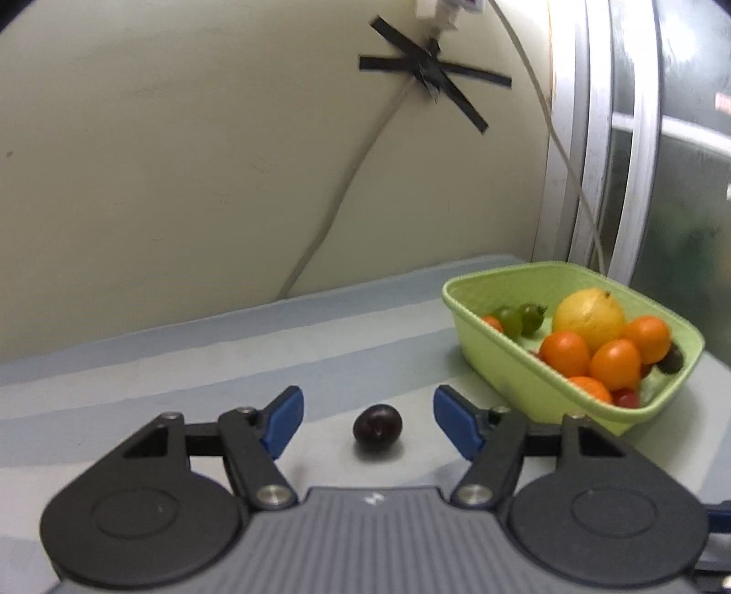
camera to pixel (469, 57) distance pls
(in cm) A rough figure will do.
32 centimeters
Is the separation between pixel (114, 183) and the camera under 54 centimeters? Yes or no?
yes
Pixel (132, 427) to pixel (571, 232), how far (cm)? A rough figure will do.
63 centimeters
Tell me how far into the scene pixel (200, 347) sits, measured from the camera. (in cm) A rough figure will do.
26 centimeters
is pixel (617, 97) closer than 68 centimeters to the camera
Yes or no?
yes
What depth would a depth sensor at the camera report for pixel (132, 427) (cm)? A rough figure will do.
17 centimeters
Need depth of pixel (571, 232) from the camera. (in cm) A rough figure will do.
49 centimeters
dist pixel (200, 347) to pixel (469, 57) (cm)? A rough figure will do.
44 centimeters
